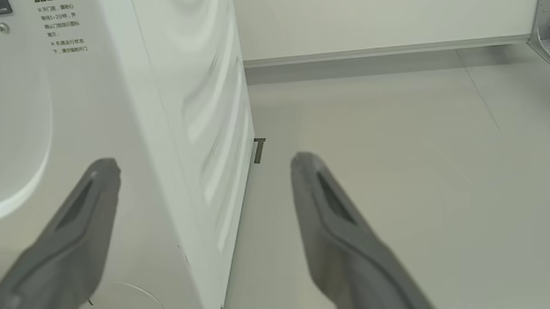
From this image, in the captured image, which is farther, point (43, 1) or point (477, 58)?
point (477, 58)

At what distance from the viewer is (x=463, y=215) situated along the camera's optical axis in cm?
68.3

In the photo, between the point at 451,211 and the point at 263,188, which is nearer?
the point at 451,211

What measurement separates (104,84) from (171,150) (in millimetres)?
109

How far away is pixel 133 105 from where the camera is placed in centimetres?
32.8

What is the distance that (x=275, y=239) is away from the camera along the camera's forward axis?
679mm

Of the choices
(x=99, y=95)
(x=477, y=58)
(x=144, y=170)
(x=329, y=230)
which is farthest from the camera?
(x=477, y=58)

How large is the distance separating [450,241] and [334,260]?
62.0 centimetres

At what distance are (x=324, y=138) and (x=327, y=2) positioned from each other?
26.3cm

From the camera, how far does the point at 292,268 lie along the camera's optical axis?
0.638m

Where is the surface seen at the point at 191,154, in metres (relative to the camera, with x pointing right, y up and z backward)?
(-0.090, 0.000, -0.464)

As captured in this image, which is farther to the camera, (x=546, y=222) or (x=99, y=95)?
(x=546, y=222)

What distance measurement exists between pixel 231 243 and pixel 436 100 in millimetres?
511

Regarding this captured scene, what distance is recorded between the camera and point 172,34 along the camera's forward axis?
402mm

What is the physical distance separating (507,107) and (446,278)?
1.320ft

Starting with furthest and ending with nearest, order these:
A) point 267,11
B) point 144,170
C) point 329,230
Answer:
point 267,11, point 144,170, point 329,230

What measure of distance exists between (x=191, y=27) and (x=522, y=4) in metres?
0.691

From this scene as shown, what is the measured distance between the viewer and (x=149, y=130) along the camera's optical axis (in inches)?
13.95

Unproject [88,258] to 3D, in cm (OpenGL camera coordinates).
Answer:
(-3.5, -2.0, -7.9)

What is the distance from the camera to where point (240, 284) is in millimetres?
625

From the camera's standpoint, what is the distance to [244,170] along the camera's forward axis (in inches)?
28.94

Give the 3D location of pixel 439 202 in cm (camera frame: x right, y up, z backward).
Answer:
(24.4, -7.0, -70.4)

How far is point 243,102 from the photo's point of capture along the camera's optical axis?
747 millimetres
